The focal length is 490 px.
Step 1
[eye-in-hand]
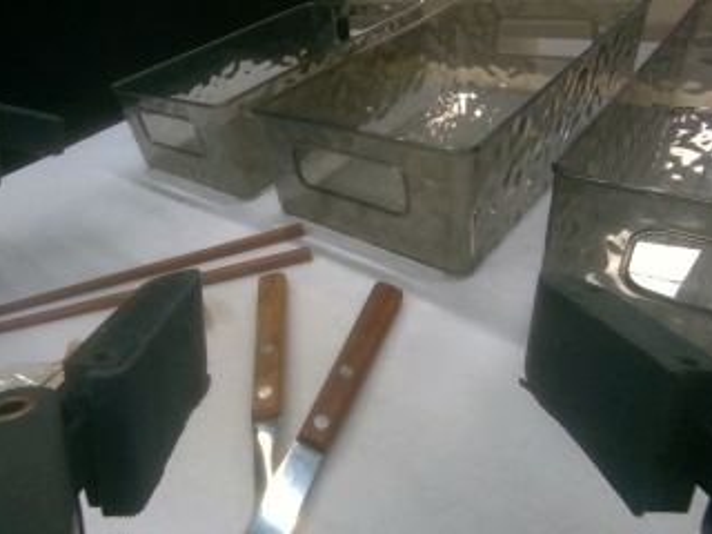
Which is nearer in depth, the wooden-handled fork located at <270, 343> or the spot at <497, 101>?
The wooden-handled fork located at <270, 343>

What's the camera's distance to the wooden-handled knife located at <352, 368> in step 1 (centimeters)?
21.8 cm

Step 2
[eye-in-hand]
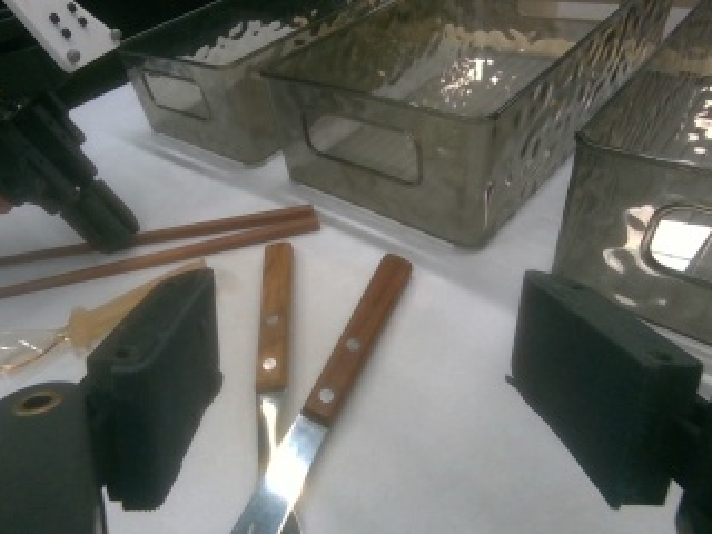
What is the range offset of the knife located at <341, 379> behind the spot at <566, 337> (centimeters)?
11.2 cm

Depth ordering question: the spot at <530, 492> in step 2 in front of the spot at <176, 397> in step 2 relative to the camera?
No

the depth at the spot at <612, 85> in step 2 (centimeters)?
32.4 cm

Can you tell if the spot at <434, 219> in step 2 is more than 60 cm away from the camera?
No

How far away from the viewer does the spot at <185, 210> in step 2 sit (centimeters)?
32.7 cm

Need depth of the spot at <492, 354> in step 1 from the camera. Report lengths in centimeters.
22.7 cm

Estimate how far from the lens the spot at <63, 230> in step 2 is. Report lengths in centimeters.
32.7 cm

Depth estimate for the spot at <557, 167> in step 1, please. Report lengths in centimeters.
19.5 cm

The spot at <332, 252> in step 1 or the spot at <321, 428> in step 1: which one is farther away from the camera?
The spot at <332, 252> in step 1

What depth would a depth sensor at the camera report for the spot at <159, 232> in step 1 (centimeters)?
34.9 cm

